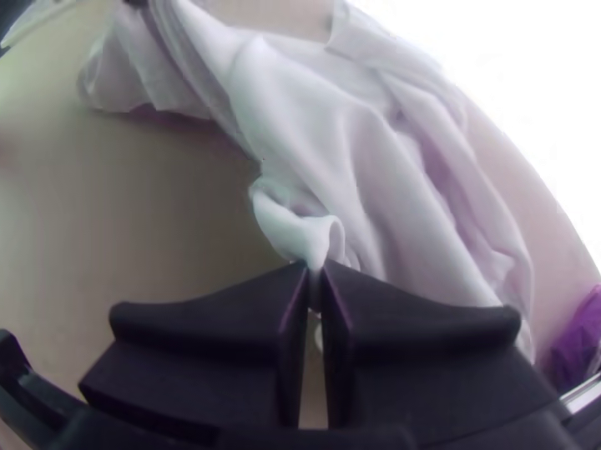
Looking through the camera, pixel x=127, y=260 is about 8 in away.
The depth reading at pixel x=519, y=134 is 12 in.
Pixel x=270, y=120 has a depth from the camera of 5 in.
